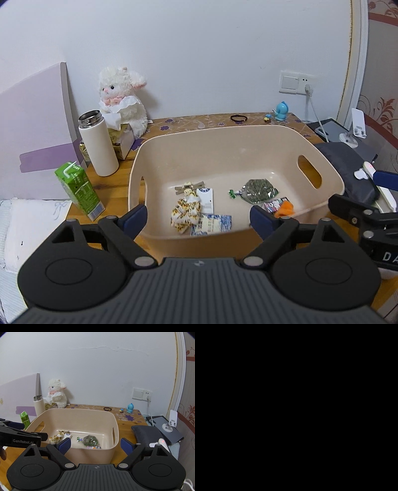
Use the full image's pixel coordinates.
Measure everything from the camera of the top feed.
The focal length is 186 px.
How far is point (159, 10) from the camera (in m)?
0.428
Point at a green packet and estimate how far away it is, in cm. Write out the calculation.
Pixel: (259, 192)
Endpoints: (230, 197), (274, 187)
Span in pixels = sqrt((274 - 230)**2 + (197 - 187)**2) = 45 px
Real span ~ 8.6 cm
Distance = focal length * real span / span in pixels = 186 * 8.6 / 45 = 35.5 cm
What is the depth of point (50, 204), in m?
0.633
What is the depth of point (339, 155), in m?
0.364
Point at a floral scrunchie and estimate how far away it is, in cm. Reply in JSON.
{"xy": [185, 215], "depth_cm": 29.7}
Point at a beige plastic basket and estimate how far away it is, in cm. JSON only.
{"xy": [261, 132], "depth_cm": 35.0}
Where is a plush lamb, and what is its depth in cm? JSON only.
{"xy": [122, 100], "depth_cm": 48.5}
